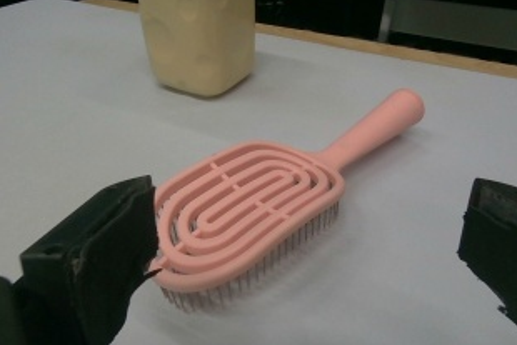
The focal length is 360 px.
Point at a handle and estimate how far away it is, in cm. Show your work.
Location: (397, 114)
Edge pixels: (362, 119), (380, 143)
Size in pixels = √((380 - 362)² + (143 - 119)²) = 30 px
Actual size ≈ 2.1 cm
Distance = focal length · actual size / size in pixels = 360 · 2.1 / 30 = 25.2 cm
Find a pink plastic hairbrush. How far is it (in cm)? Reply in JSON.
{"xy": [250, 202], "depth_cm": 18.5}
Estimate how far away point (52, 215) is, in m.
0.222
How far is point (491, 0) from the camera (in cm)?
145.7
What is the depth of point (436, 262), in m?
0.197
